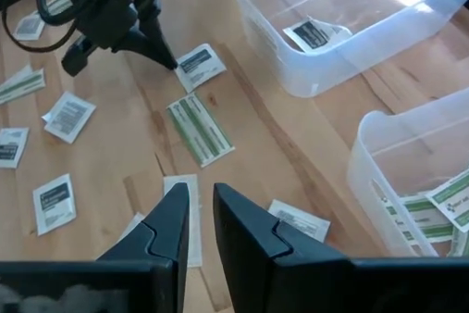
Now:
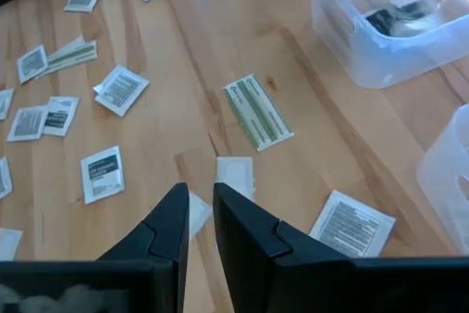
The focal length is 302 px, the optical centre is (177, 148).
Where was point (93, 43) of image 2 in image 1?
[41, 72]
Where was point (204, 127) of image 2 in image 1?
[151, 148]
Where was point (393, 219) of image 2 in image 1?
[328, 223]
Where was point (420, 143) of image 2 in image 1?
[348, 146]
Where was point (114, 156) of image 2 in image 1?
[65, 185]
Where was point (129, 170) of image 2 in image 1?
[81, 197]
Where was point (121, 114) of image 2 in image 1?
[70, 141]
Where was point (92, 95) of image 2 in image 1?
[42, 124]
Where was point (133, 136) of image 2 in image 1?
[83, 163]
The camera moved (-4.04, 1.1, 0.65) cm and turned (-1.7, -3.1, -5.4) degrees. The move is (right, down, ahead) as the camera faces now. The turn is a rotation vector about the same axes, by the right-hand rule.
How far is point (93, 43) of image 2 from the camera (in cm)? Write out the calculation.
In image 1: (41, 72)
Lens distortion: small
With the camera's turn undone = (41, 72) rotated by (1.7, 3.1, 5.4) degrees = (67, 53)
Disparity in x = 67 - 93 = -26 px
Pixels from centre = 67 - 177 = -110 px
Depth = (focal length · move right - pixels from centre · move ahead) / disparity = (302 · (-4.04) - (-110) · 0.65) / (-26) = (-1220.08 - (-71.5)) / (-26) = -1148.58 / (-26) = 44.2 cm
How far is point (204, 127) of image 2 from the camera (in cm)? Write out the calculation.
In image 1: (151, 148)
Lens distortion: small
With the camera's turn undone = (151, 148) rotated by (1.7, 3.1, 5.4) degrees = (168, 137)
Disparity in x = 168 - 204 = -36 px
Pixels from centre = 168 - 177 = -9 px
Depth = (focal length · move right - pixels from centre · move ahead) / disparity = (302 · (-4.04) - (-9) · 0.65) / (-36) = (-1220.08 - (-5.85)) / (-36) = -1214.23 / (-36) = 33.7 cm
